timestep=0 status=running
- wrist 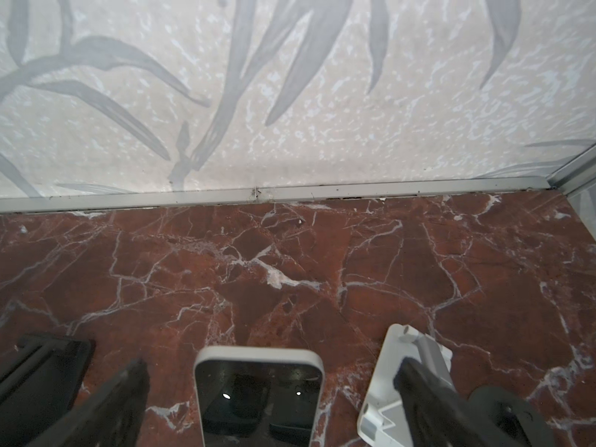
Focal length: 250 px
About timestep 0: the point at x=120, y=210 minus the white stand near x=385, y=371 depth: 4.9 centimeters.
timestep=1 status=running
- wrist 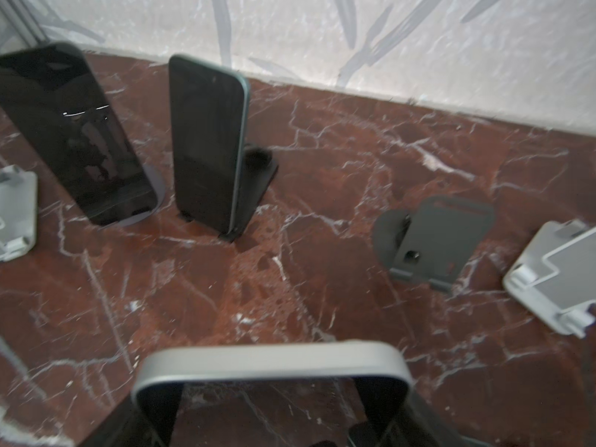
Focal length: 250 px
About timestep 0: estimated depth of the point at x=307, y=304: 29.2 centimeters.
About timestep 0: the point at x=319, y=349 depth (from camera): 27.2 centimeters.
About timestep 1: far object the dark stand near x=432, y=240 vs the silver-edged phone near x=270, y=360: The dark stand.
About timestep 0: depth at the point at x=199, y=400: 14.0 centimeters.
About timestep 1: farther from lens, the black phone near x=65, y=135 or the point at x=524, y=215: The point at x=524, y=215.
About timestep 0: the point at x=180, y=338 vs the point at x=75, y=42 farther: The point at x=180, y=338.
